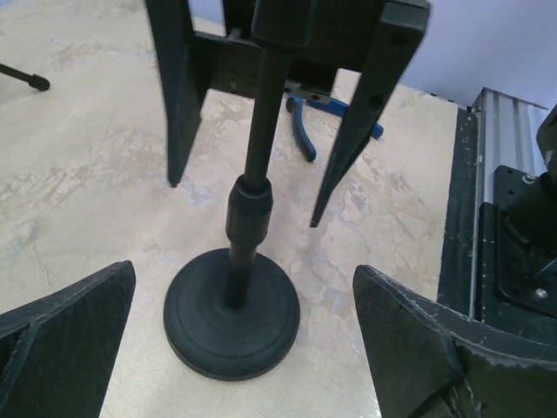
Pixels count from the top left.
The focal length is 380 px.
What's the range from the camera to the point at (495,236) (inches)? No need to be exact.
16 inches
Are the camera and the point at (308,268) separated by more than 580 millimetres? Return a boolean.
false
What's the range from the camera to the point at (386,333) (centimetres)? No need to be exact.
11 centimetres
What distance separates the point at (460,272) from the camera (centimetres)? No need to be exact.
38 centimetres
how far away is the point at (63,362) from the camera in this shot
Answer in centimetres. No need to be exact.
9 centimetres
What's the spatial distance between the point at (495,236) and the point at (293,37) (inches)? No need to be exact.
14 inches
